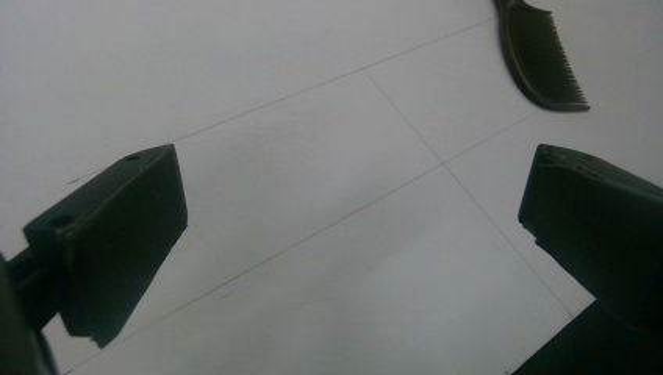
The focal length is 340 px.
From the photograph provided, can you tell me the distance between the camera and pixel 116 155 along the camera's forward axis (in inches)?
7.65

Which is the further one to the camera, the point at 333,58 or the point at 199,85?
the point at 333,58

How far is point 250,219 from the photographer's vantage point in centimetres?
18.5

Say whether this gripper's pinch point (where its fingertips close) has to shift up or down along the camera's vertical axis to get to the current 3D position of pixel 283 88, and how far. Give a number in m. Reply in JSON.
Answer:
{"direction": "up", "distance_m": 0.063}

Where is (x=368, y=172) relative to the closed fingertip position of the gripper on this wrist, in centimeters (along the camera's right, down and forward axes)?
(1.8, -0.5, 9.9)

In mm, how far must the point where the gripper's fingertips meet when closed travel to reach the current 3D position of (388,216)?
94

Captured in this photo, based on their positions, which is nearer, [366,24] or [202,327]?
[202,327]

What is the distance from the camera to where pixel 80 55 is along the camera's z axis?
22.7 cm

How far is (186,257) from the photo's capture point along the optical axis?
172 millimetres

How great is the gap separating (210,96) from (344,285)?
148mm

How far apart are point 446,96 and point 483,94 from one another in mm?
29

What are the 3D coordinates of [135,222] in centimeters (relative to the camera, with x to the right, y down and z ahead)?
(-3.9, 0.7, 6.7)

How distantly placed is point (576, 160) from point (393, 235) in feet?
0.402

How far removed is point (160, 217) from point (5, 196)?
0.165m

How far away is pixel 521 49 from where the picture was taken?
263 mm

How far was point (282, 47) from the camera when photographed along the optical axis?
0.822 feet

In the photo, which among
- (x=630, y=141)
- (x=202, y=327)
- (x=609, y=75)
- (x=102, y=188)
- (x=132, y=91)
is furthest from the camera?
(x=609, y=75)

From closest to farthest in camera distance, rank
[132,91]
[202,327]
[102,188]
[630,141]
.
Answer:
1. [102,188]
2. [202,327]
3. [132,91]
4. [630,141]

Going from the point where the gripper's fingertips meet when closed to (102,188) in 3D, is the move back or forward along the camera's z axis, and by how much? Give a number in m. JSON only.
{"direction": "back", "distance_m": 0.044}

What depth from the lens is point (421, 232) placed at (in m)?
0.192

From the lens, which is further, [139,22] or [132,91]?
[139,22]

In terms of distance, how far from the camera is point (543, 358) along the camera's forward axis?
0.543 feet

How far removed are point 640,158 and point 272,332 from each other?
0.266 meters

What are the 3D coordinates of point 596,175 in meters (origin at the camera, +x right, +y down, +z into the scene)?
(0.051, -0.002, 0.065)

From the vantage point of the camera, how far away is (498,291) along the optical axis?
0.592ft

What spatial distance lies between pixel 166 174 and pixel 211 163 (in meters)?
0.126

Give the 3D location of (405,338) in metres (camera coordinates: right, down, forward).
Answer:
(0.036, 0.073, 0.165)
